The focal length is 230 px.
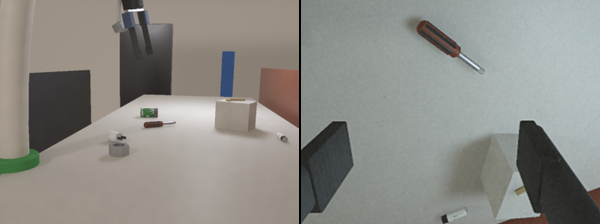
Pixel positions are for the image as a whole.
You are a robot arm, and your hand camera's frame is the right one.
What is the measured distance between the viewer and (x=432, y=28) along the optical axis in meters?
0.255

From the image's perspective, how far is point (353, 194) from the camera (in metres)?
0.408

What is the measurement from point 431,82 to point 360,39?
103 mm

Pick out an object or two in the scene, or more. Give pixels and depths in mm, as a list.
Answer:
- box (504, 180): 341 mm
- screwdriver (445, 43): 266 mm

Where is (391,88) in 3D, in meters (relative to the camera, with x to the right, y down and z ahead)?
(-0.078, -0.033, 0.307)

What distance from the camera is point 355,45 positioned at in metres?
0.267

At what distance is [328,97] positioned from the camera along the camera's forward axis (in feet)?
0.985

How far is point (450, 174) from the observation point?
0.421 meters

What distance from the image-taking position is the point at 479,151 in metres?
0.401

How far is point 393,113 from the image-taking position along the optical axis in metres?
0.331

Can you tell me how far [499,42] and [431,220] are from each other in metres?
0.370

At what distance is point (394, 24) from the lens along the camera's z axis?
0.854ft

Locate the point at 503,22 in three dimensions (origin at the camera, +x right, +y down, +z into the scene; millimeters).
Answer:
(68, -113, 280)
